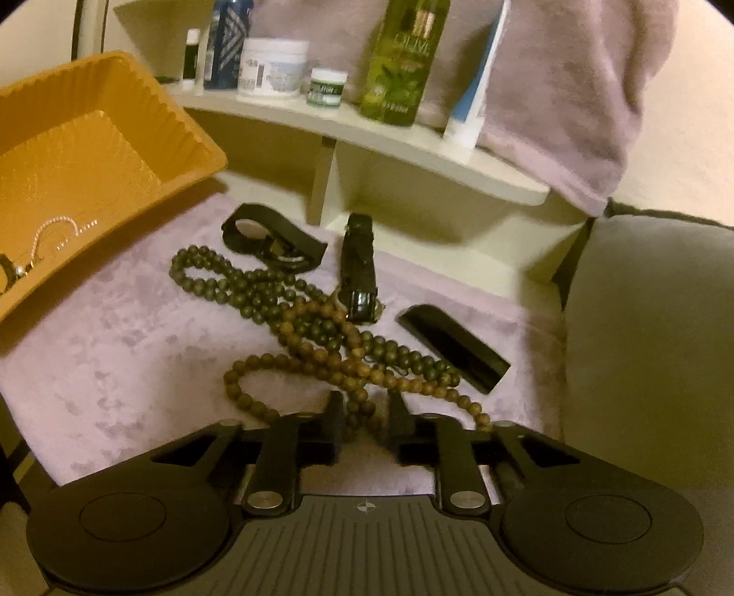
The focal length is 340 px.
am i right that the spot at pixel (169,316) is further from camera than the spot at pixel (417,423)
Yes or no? yes
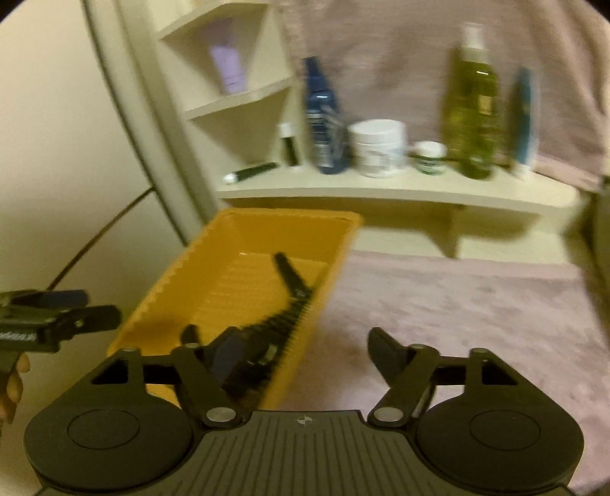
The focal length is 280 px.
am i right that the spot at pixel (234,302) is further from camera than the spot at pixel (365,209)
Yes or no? no
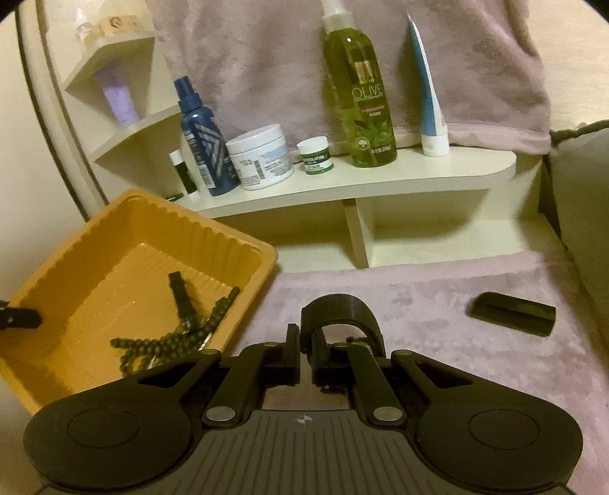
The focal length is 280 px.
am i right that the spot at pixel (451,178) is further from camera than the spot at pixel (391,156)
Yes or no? no
